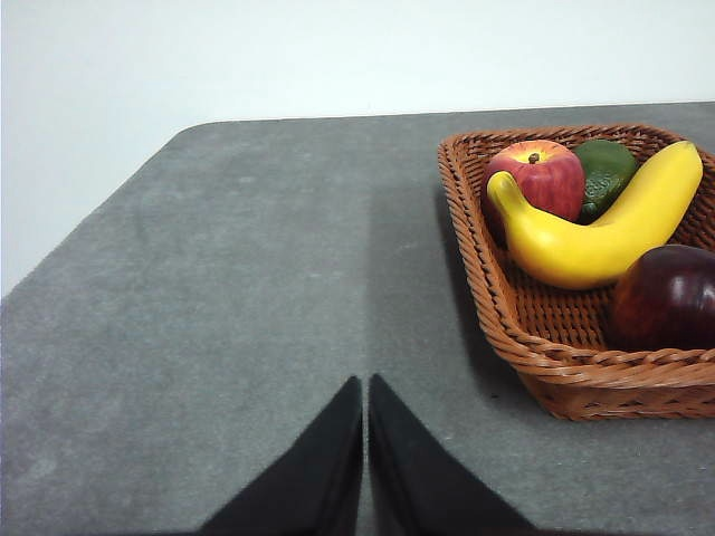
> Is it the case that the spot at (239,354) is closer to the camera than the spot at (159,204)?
Yes.
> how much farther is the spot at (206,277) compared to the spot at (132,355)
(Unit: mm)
69 mm.
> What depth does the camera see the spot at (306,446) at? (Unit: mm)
88 mm.
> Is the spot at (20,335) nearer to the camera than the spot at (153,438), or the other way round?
The spot at (153,438).
